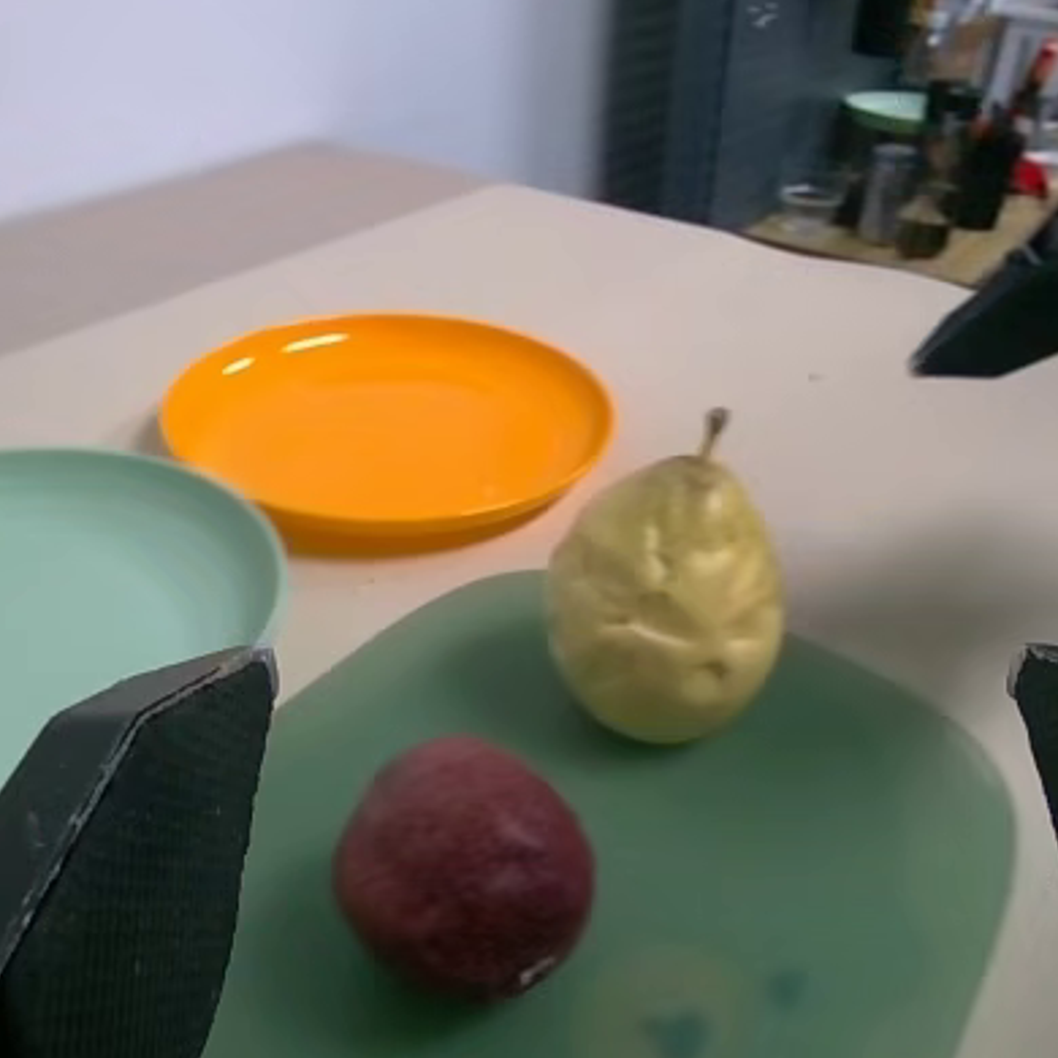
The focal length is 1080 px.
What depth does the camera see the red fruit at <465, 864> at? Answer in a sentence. Along the camera's viewing axis, the red fruit at <465, 864> is 22.1 centimetres out.
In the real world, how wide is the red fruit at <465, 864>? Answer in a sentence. A grasp on the red fruit at <465, 864> requires a jaw opening of about 5.7 centimetres.
